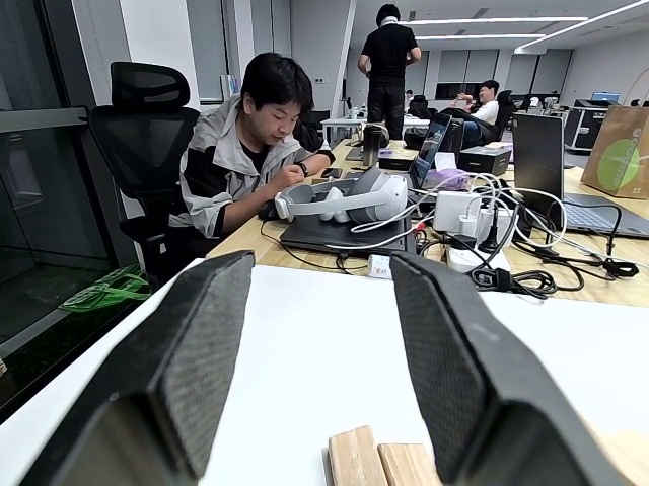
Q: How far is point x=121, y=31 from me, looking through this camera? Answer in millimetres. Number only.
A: 1153
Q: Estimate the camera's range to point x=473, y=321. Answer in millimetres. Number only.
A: 60
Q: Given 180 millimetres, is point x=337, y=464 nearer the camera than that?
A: no
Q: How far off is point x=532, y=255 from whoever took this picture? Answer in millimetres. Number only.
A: 596
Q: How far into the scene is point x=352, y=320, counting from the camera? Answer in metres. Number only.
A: 0.403
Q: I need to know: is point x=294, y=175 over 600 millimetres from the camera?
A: yes
